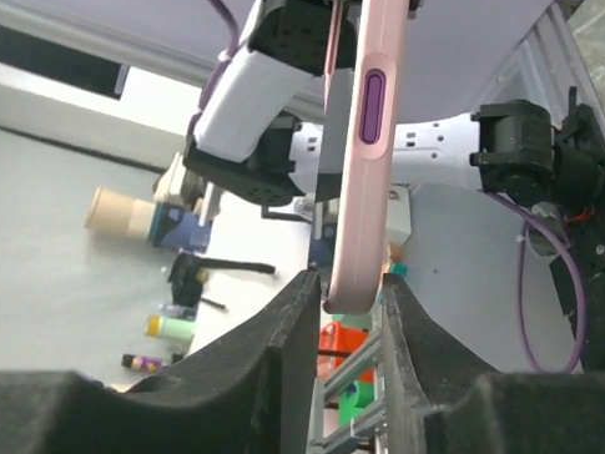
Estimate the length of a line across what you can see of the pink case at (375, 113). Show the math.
True size ≈ 1.1 cm
Edge pixels: (351, 111), (396, 116)
Size in pixels = √((396 - 351)² + (116 - 111)²) = 45 px
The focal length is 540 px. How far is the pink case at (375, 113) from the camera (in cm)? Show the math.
Distance from the camera = focal length × true size / size in pixels = 540 × 1.1 / 45 = 13.2 cm
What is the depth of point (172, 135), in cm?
325.8
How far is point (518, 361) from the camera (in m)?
0.61
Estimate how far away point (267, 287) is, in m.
2.87
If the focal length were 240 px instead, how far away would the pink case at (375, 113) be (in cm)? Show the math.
Distance from the camera = focal length × true size / size in pixels = 240 × 1.1 / 45 = 5.9 cm
